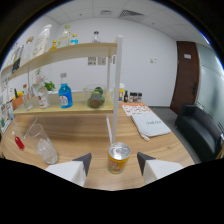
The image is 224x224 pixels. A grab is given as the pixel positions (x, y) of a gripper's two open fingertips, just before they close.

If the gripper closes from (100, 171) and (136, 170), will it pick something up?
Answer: No

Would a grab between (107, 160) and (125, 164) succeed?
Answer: No

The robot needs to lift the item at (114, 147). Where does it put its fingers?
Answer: [[103, 154], [132, 159]]

